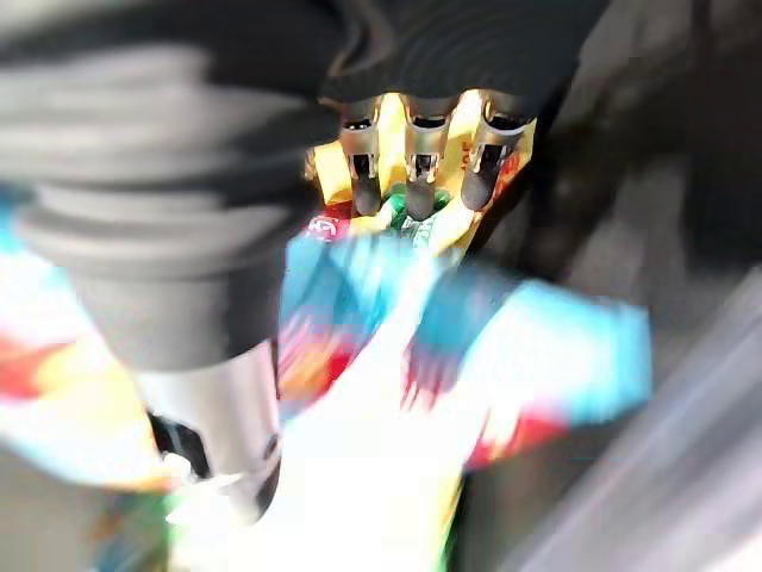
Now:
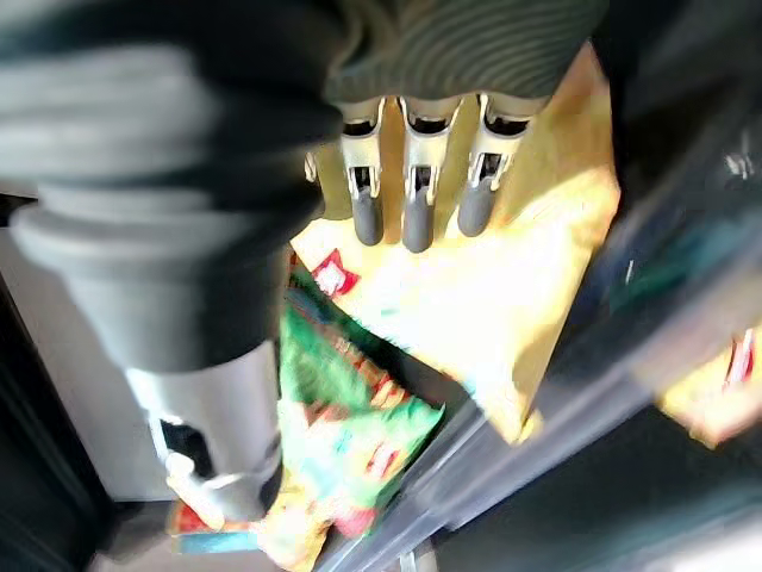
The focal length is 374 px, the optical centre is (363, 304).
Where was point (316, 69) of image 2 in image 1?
on the gripper
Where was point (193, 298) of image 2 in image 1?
on the gripper
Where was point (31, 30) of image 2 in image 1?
on the gripper
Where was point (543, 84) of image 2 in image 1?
on the gripper
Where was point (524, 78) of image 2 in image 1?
on the gripper
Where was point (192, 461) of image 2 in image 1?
on the gripper
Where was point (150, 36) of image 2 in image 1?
on the gripper
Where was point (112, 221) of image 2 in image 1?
on the gripper
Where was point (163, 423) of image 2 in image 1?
on the gripper
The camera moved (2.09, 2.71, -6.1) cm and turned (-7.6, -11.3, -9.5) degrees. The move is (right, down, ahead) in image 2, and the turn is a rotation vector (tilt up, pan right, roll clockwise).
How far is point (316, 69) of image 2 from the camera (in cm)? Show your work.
In image 1: it moves with the camera, so can't triangulate
Estimated depth ≈ 5.0 cm
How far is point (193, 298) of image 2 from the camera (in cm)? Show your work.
In image 1: it moves with the camera, so can't triangulate
Estimated depth ≈ 5.7 cm
